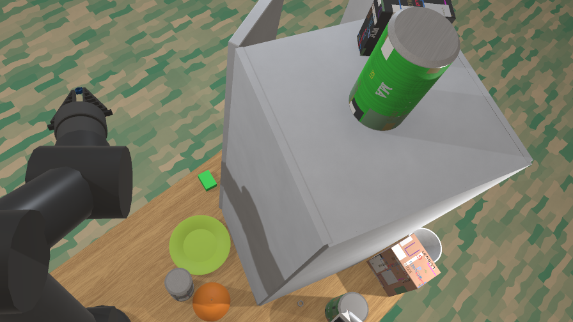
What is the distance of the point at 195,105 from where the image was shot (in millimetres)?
1933

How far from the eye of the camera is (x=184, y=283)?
2.730ft

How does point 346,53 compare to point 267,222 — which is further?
point 267,222

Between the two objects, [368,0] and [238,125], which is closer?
[238,125]

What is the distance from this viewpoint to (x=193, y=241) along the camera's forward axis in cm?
99.6

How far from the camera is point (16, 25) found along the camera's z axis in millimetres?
1947

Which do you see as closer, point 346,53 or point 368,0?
point 346,53

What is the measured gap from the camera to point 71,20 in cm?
200.8

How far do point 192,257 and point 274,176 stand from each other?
57.5 centimetres

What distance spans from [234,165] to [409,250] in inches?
17.78

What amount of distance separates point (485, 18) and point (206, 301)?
2.366 metres

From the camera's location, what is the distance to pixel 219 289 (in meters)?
0.901

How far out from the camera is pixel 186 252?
3.226 feet

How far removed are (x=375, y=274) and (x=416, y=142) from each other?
25.55 inches

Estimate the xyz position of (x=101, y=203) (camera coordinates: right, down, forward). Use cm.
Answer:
(-23.2, 5.3, 52.8)

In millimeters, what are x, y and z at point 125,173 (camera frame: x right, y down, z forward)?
(-217, 17, 565)

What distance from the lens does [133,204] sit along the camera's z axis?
5.595ft

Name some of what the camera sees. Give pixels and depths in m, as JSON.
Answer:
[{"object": "box", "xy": [403, 266], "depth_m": 0.892}, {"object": "block", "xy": [207, 180], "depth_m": 1.047}, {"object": "plate", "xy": [199, 245], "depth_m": 0.995}, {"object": "can", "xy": [403, 67], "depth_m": 0.360}]
